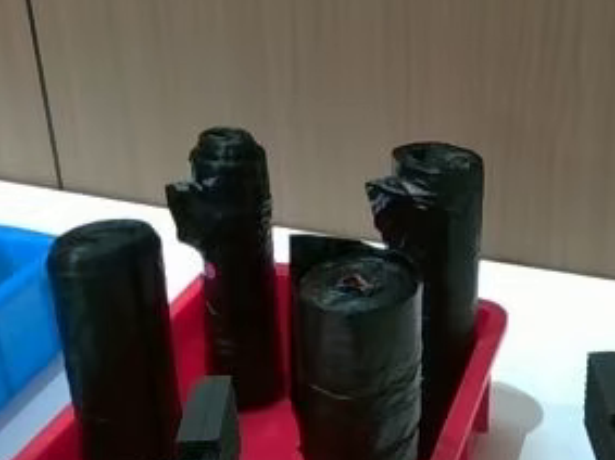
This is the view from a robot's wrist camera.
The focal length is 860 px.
(1) What's the as-the-crow-flies distance from the point at 316,372 to the point at 494,120 (centimetres)?
Solution: approx 33.1 centimetres
(2) What is the depth value of the point at 494,120 (centimetres)?
Solution: Close to 59.6 centimetres.
(3) The point at 316,372 is it farther from camera than the point at 494,61? Return a boolean.
Solution: False
(4) Tell me the distance from the camera to the point at 246,209. Answer in centimetres.
Solution: 45.2 centimetres.
(5) How far would I have to move to get from the point at 494,61 to the point at 290,100 in a straight line (centimetres)?
Solution: Close to 16.5 centimetres.
